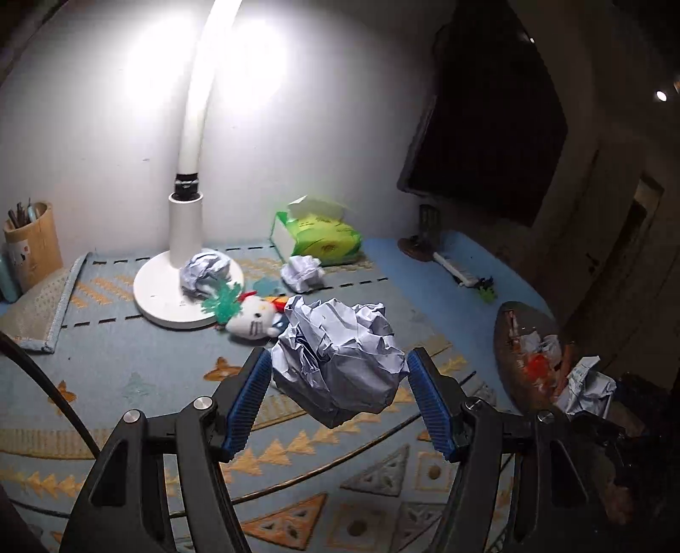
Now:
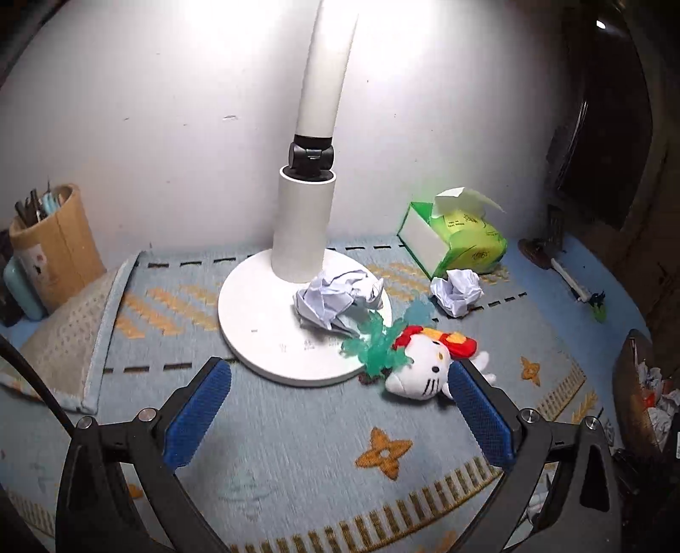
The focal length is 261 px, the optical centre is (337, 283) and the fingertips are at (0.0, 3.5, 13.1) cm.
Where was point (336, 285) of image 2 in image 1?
[197, 262]
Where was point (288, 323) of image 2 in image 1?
[176, 293]
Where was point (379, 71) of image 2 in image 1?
[243, 118]
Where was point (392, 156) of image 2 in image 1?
[257, 179]
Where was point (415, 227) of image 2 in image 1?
[278, 230]
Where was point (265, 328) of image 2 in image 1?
[159, 294]
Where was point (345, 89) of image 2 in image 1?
[213, 137]
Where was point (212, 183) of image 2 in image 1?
[134, 205]
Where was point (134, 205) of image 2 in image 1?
[86, 219]
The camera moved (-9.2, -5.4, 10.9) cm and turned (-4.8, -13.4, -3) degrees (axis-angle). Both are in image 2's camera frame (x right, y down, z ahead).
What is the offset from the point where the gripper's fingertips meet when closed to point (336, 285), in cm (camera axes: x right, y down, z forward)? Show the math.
Match in image 1: (197, 262)
Lens distortion: too large to triangulate
Depth ≈ 18.4 cm
Right of the camera = (x - centre x) · depth / focal length = (336 - 337) · 18.4 / 261 = -0.1 cm
Down from the camera = (y - centre y) · depth / focal length = (285 - 283) · 18.4 / 261 = 0.1 cm
Offset = (right, down, depth) - fingertips = (-0.1, 0.1, 18.4) - (0.0, 3.5, 13.1) = (-0.1, -3.4, 5.3) cm
If I closed now, would that point be between the fingertips? no
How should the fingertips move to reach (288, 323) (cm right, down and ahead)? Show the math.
Match in image 1: (176, 293)
Lens distortion: significant, but it mostly cancels in the depth
Corrected for the turn = (176, 293) rotated by (4.8, 13.4, 3) degrees = (251, 265)
Disparity in y = 265 - 323 = -58 px
Pixels from centre = 265 - 283 = -18 px
Depth = (focal length · move down - pixels from centre · move ahead) / disparity = (261 · (-5.4) - (-18) · 10.9) / (-58) = (-1409.4 - (-196.2)) / (-58) = -1213.2 / (-58) = 20.9 cm
Right of the camera = (x - centre x) · depth / focal length = (288 - 337) · 20.9 / 261 = -3.9 cm
Down from the camera = (y - centre y) · depth / focal length = (323 - 283) · 20.9 / 261 = 3.2 cm
Offset = (right, down, depth) - fingertips = (-3.9, 3.2, 20.9) - (0.0, 3.5, 13.1) = (-3.9, -0.3, 7.8) cm
If I closed now, would that point be between the fingertips? no
